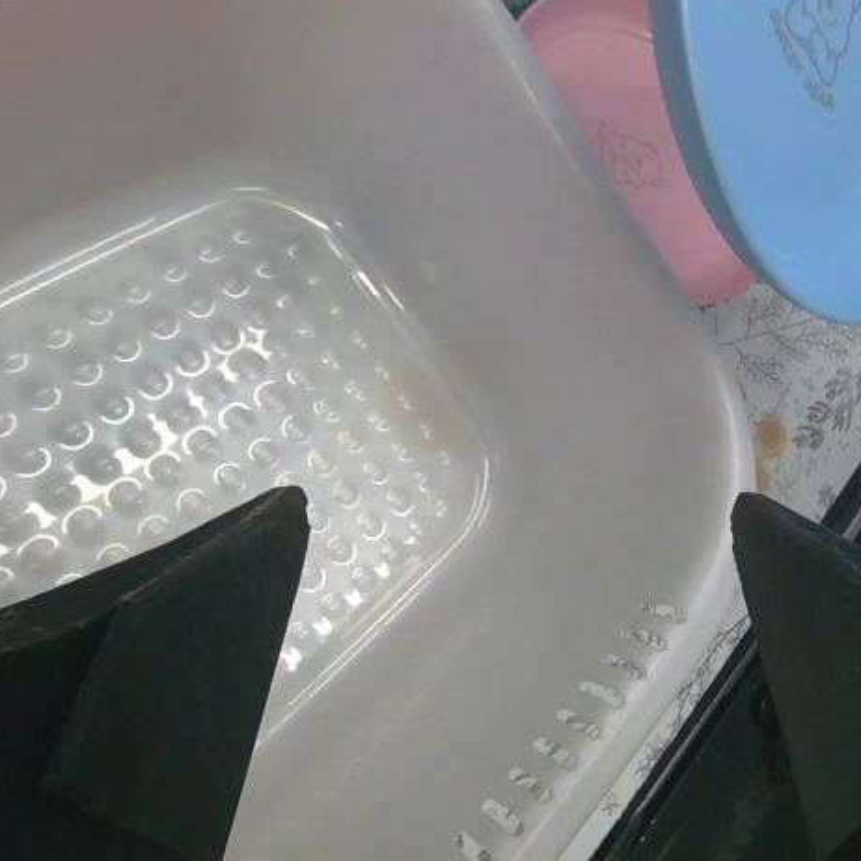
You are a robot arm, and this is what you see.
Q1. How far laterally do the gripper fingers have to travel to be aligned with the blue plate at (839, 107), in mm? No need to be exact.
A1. 107 millimeters right

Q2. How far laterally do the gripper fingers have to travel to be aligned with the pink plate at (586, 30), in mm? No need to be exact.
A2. 34 millimeters right

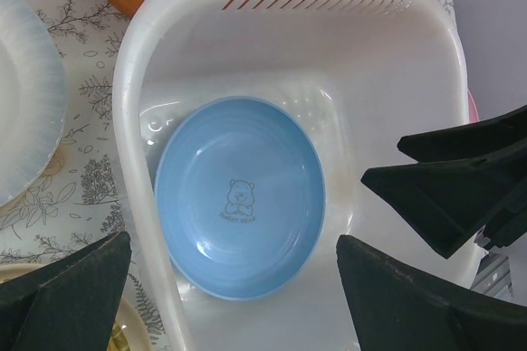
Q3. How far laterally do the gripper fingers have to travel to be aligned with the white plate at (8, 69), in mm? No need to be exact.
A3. 160 millimeters left

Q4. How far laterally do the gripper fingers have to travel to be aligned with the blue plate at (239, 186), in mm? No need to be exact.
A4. 4 millimeters right

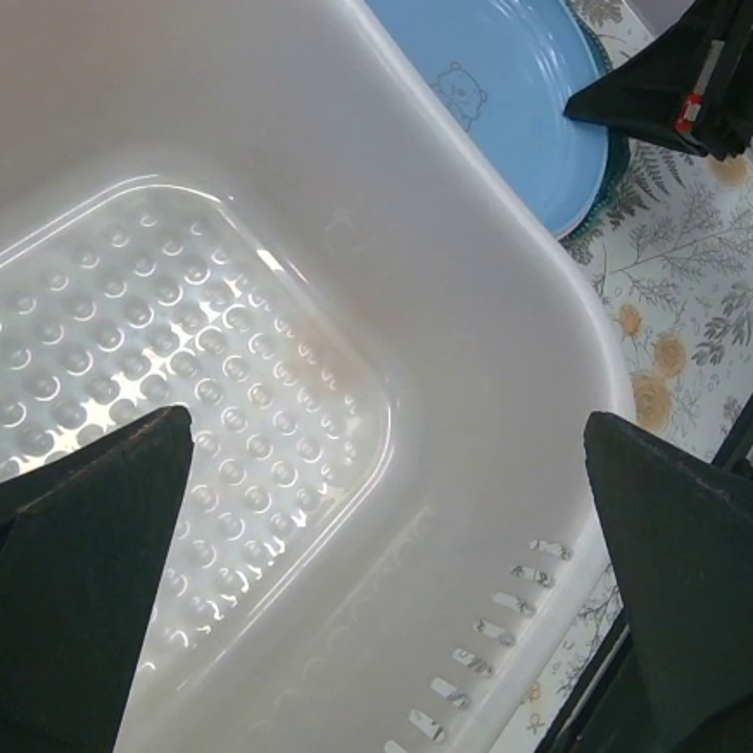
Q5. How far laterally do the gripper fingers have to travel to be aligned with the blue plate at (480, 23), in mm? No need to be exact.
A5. 53 millimeters right

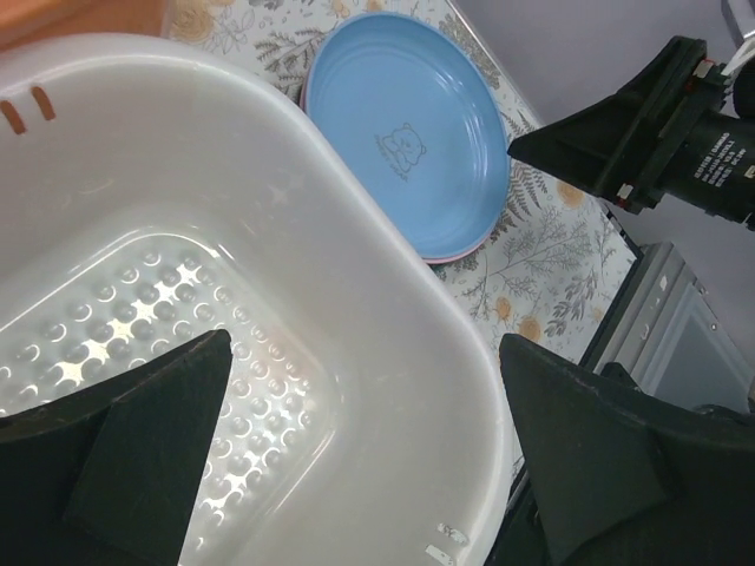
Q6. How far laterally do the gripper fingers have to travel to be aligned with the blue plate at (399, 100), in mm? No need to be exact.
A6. 25 millimeters right

